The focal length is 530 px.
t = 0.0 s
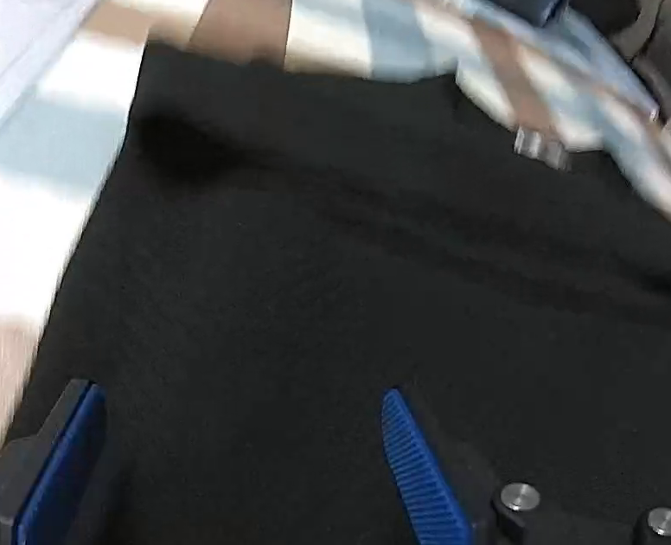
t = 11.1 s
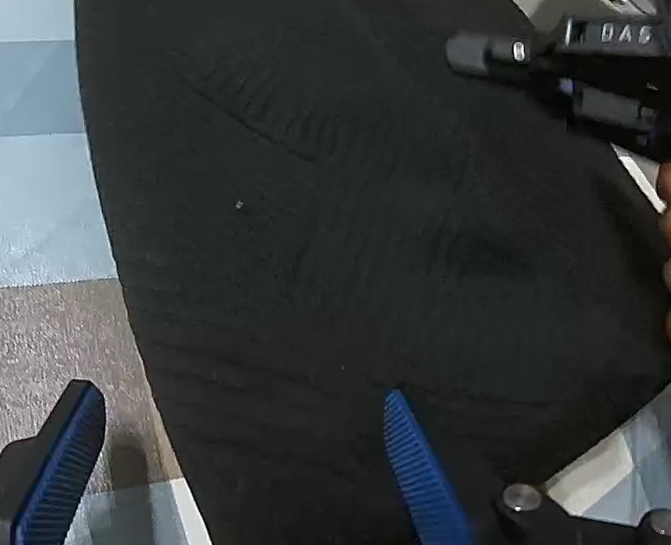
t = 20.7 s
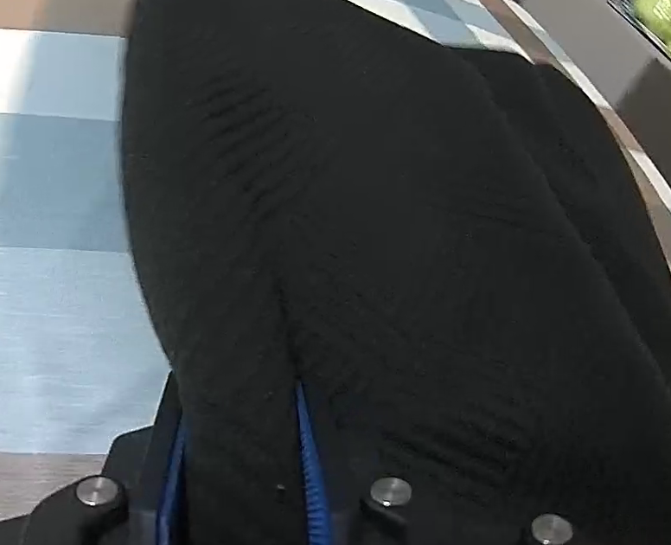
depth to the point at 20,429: 0.136 m
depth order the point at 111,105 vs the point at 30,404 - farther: The point at 111,105
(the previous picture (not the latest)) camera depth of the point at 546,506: 0.080 m
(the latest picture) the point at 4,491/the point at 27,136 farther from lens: The point at 27,136
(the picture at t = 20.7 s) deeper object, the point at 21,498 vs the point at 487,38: The point at 487,38
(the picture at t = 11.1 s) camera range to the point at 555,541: 0.071 m
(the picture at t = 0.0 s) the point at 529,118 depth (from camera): 0.501 m
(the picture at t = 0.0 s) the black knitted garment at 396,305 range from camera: 0.231 m
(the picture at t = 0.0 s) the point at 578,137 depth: 0.529 m
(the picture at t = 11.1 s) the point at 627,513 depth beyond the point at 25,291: 0.067 m
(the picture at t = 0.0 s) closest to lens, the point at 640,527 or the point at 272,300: The point at 640,527
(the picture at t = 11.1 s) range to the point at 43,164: 0.195 m
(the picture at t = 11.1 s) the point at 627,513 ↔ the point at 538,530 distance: 0.219 m
